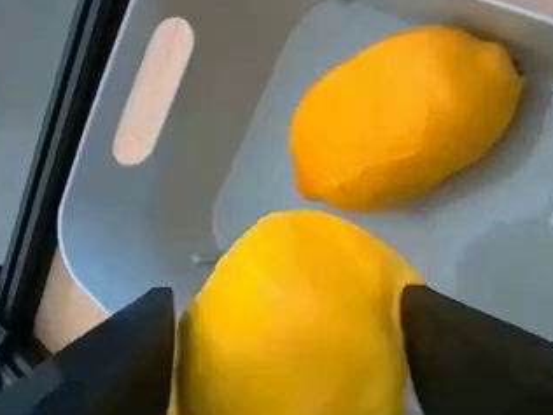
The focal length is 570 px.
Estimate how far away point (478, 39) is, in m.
0.167
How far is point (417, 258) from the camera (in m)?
0.211
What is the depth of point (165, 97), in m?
0.223
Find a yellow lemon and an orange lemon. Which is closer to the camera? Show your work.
Yellow lemon: pixel (293, 361), depth ~ 9.1 cm
Orange lemon: pixel (405, 111), depth ~ 17.0 cm
Depths: 9.1 < 17.0
Answer: yellow lemon
